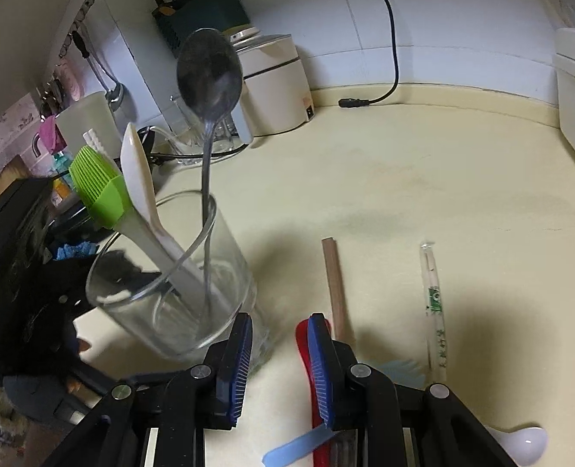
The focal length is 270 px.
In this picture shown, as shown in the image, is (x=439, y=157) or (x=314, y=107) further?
(x=314, y=107)

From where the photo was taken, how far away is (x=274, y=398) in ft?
0.47

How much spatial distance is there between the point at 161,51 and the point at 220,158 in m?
0.38

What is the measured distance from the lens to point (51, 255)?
0.36 metres

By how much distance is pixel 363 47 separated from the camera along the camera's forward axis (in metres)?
0.42

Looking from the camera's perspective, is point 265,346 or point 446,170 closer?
point 265,346

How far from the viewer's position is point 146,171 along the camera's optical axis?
11.5cm

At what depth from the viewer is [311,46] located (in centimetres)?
46.5

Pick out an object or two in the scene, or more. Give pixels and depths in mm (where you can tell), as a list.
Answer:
- white spoon (521, 441)
- cream appliance (276, 85): 424 mm
- light blue utensil (293, 448): 109 mm
- red spoon (321, 456): 103 mm
- glass (177, 287)
- black cable (395, 46)

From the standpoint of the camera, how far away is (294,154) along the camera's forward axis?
40.4 centimetres

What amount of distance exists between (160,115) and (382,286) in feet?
2.13

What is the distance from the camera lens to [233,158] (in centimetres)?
47.4

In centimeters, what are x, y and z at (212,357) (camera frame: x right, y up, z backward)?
(-2.6, -4.3, -8.3)

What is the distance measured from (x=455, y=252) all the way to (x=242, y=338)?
0.18m

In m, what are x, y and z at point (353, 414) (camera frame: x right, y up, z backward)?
(0.019, -0.051, -0.061)

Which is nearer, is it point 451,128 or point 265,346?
point 265,346

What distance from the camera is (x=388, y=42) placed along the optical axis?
0.39 m

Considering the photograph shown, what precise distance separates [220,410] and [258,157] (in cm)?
41.7
